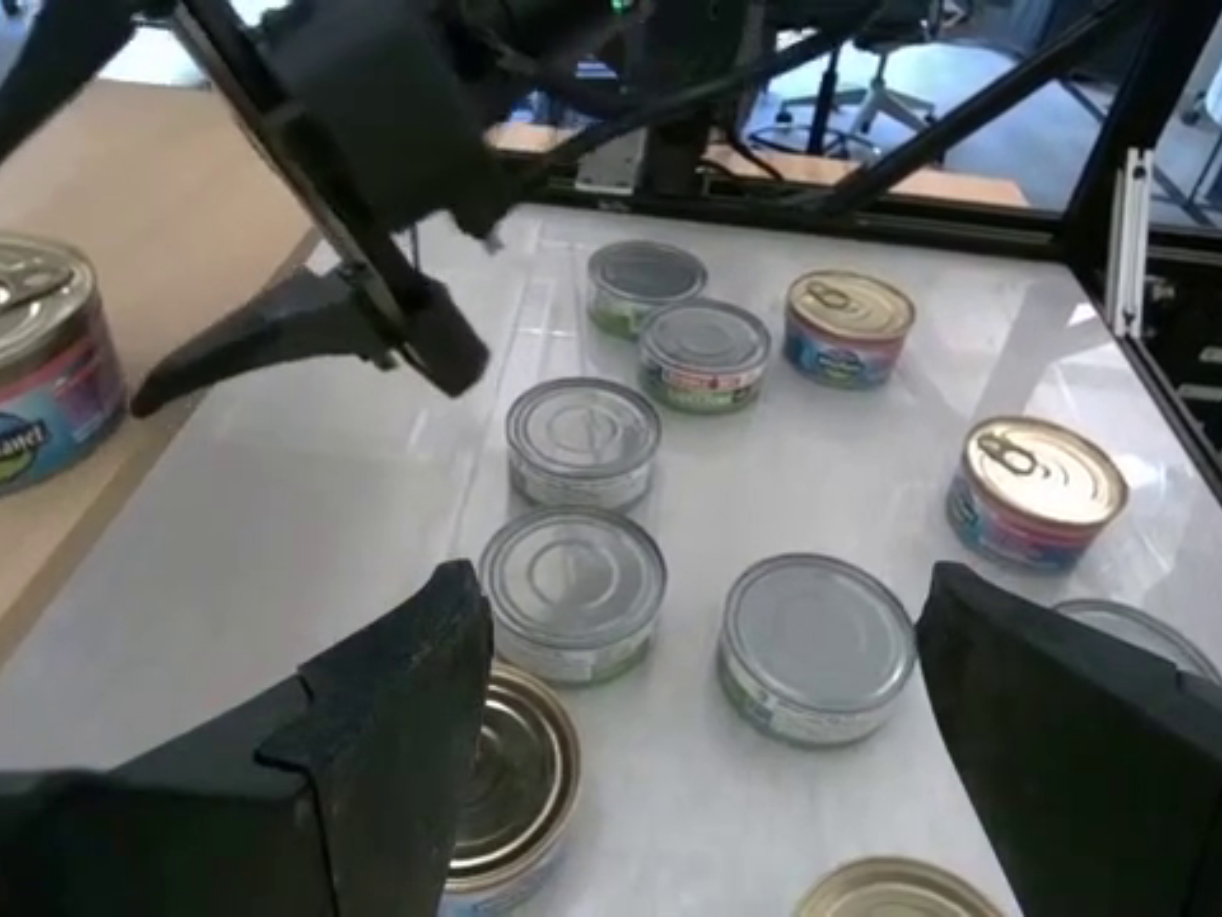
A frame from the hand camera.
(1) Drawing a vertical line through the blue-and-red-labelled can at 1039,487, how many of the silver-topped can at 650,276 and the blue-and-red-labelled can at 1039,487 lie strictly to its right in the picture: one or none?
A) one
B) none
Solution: B
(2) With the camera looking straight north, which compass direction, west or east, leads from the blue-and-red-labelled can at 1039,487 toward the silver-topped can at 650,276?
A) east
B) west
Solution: B
